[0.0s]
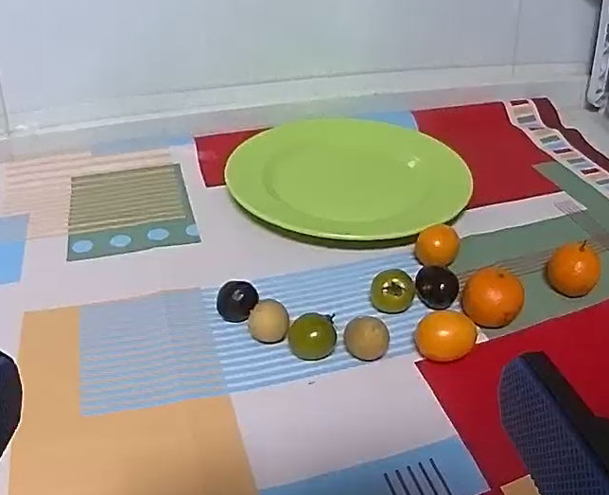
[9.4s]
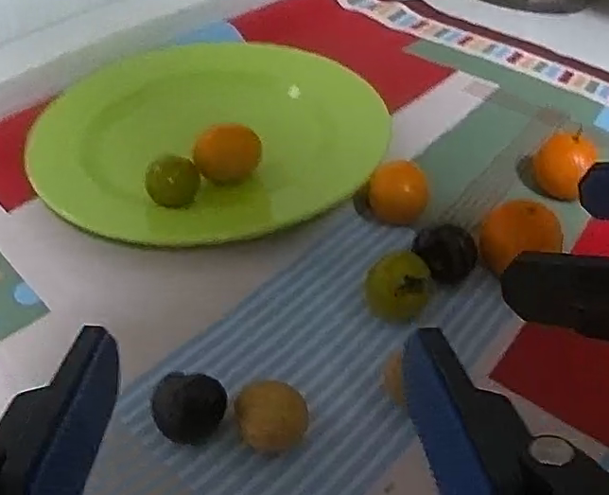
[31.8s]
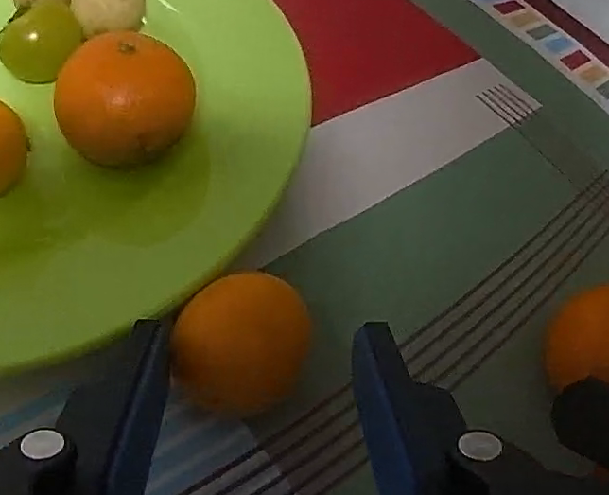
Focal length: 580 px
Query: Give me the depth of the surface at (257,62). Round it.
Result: ~19 cm.
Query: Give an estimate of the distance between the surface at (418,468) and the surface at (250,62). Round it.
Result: ~15 cm.
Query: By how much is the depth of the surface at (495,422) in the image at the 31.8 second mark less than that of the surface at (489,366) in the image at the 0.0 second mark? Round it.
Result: 19 cm.
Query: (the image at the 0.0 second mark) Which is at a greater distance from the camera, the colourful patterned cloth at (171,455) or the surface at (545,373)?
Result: The colourful patterned cloth at (171,455).
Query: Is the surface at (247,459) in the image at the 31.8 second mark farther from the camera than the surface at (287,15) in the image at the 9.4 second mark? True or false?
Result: False.
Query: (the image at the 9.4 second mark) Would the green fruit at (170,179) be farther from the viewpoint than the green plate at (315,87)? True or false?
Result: False.
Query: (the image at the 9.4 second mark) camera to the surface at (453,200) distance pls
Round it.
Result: ~31 cm.
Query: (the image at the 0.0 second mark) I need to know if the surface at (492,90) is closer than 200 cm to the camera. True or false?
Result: True.
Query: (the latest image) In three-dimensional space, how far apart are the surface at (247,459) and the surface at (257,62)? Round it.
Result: ~13 cm.
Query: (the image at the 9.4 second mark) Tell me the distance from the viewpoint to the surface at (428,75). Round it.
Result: ~43 cm.
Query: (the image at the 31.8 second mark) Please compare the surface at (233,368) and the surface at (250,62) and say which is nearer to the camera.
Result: The surface at (233,368).
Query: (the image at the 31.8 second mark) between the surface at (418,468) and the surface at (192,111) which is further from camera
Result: The surface at (192,111).
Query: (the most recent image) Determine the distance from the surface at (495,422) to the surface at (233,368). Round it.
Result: ~8 cm.
